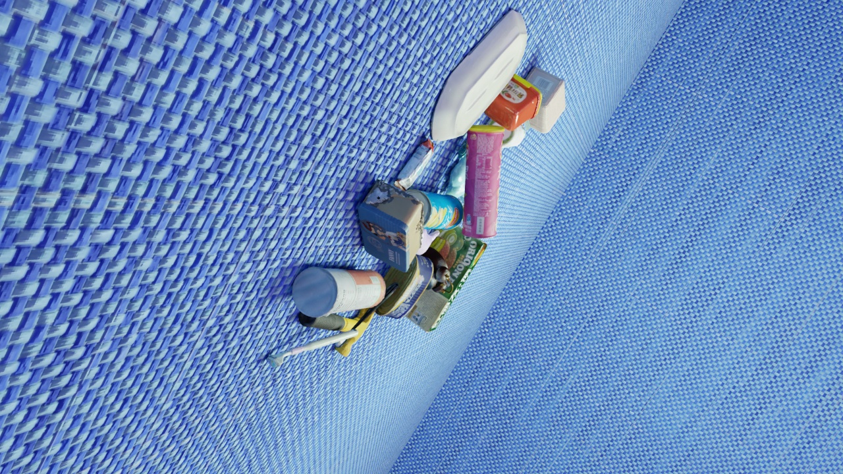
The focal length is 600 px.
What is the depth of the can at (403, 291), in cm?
119.8
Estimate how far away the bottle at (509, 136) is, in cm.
130.1
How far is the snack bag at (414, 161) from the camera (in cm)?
97.9
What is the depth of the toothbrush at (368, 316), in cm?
111.7
